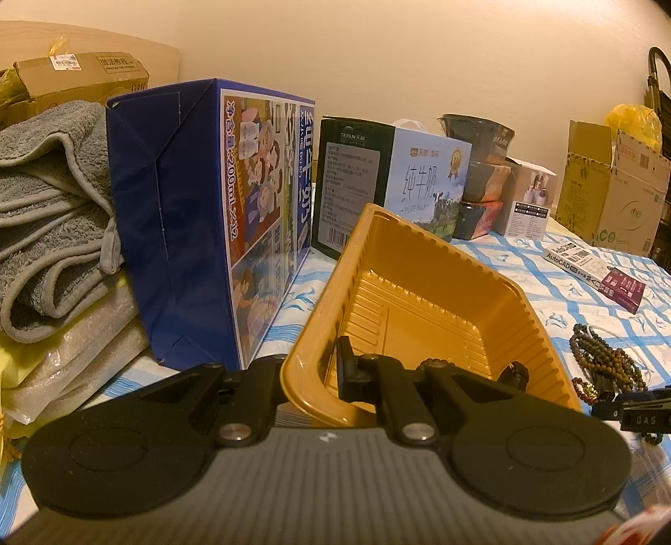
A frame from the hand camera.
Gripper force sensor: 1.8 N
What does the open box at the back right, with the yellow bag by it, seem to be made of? Brown cardboard
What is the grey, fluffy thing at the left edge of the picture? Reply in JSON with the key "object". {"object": "folded towel"}
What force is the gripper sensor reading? The gripper force sensor reads 1.8 N.
Which of the orange plastic tray at (423, 293) and the blue milk carton box at (201, 218) is at the greater distance from the camera? the orange plastic tray
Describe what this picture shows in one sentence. A black robotic gripper faces a table with a patterned blue and white cloth, holding a yellow-orange tub, several boxes, a folded grey towel and a string of beads.
Range to the spot at pixel (208, 211)? approximately 6.7 in
